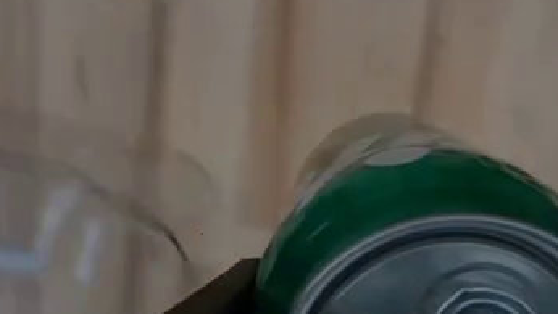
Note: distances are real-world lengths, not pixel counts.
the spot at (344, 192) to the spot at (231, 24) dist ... 9.0 inches
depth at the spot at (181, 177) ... 12.7 inches
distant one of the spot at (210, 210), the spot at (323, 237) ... the spot at (210, 210)
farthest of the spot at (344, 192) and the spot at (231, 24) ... the spot at (231, 24)
